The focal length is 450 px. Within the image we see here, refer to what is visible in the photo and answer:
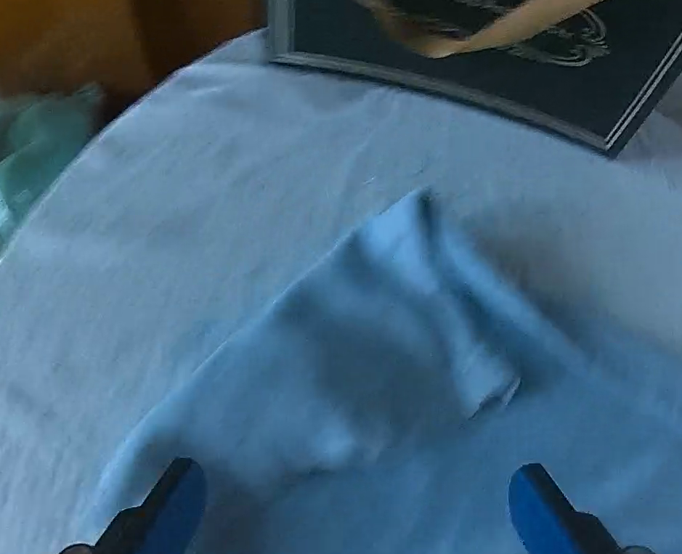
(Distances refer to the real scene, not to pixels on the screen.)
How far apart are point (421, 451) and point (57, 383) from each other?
201 millimetres

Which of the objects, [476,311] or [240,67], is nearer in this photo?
[476,311]

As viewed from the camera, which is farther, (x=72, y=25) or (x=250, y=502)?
(x=72, y=25)

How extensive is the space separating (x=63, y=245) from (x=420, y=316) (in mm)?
224

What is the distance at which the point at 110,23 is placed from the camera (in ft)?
1.345

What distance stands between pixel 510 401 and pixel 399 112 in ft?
0.701

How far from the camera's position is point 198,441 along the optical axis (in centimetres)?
19.9

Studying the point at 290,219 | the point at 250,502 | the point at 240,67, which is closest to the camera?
the point at 250,502

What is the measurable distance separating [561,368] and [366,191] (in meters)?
0.159

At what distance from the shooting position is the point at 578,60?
24.6 cm

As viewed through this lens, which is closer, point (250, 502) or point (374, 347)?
point (250, 502)

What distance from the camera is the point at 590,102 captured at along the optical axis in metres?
0.272

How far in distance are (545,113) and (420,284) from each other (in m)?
0.173

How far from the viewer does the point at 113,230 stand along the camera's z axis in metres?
0.254

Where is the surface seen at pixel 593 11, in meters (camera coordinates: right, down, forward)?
(0.148, -0.170, 0.209)

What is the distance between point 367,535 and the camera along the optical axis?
18.8 cm

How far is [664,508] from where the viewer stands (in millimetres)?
198

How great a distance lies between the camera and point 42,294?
0.232 metres

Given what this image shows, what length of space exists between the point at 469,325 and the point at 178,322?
6.11 inches

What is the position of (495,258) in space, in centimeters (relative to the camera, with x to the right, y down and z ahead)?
(9.4, -1.3, 26.5)

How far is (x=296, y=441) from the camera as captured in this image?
206mm

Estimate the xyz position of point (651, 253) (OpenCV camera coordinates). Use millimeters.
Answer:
(233, -27, 284)

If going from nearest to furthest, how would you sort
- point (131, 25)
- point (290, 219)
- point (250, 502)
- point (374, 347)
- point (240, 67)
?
1. point (250, 502)
2. point (374, 347)
3. point (290, 219)
4. point (240, 67)
5. point (131, 25)
